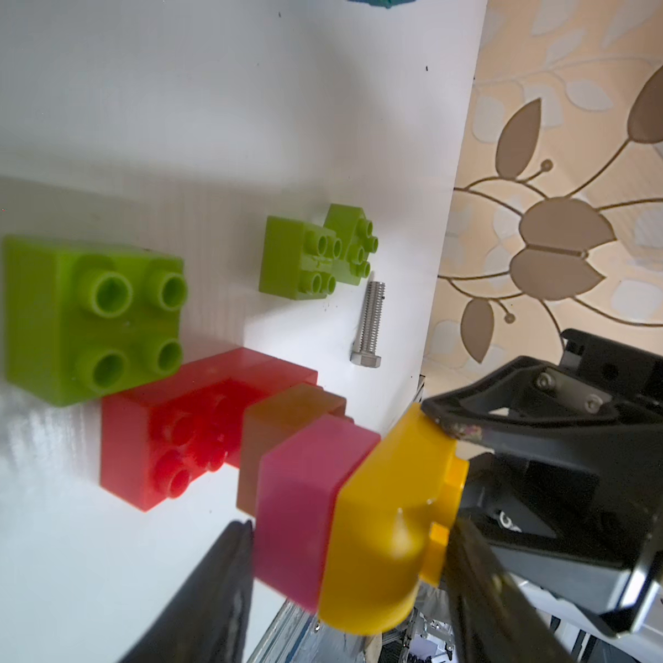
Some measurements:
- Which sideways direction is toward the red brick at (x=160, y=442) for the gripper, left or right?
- left
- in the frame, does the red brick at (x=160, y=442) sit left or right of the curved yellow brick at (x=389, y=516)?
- left
